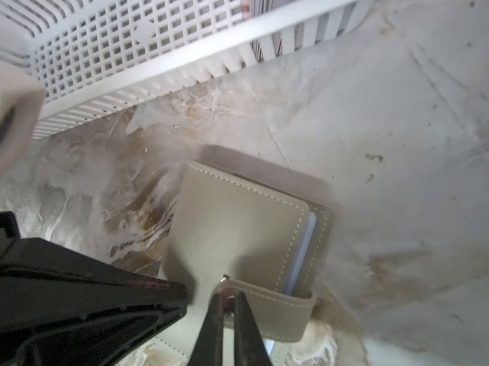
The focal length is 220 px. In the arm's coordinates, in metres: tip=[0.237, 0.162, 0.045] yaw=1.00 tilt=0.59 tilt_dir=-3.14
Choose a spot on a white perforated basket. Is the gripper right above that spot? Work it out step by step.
White perforated basket: pixel (113, 50)
Going straight down, the gripper lands at: (230, 305)
Error right in the image ≈ -0.097 m
Error up in the image ≈ 0.138 m
Image right, in the arm's axes = (cos(yaw), sin(yaw)) = (cos(1.00), sin(1.00)) = (0.540, 0.841)
Image up, in the arm's axes = (-sin(yaw), cos(yaw)) = (-0.841, 0.540)
Move = error right × image right + error up × image up = -0.097 × (0.540, 0.841) + 0.138 × (-0.841, 0.540) = (-0.168, -0.007) m
Goal = tip + move = (0.237, 0.162) + (-0.168, -0.007) = (0.069, 0.155) m
Length of the move = √((-0.168)² + (-0.007)²) = 0.168 m
Lined up (within 0.02 m)? 0.168 ≥ 0.02, so no
